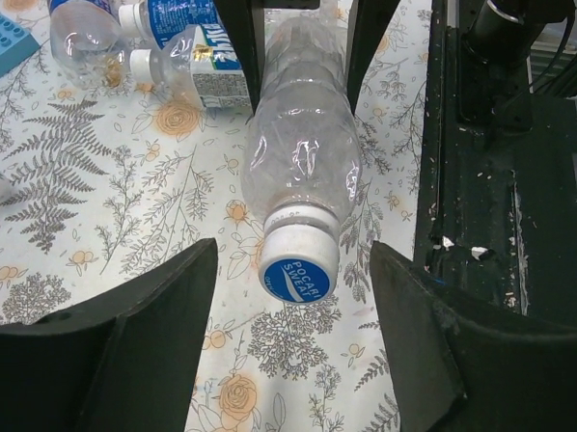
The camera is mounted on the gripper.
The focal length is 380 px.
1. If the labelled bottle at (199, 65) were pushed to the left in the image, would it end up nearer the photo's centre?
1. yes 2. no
2.
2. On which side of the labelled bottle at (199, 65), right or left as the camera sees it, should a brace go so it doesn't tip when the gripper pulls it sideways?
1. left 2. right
2.
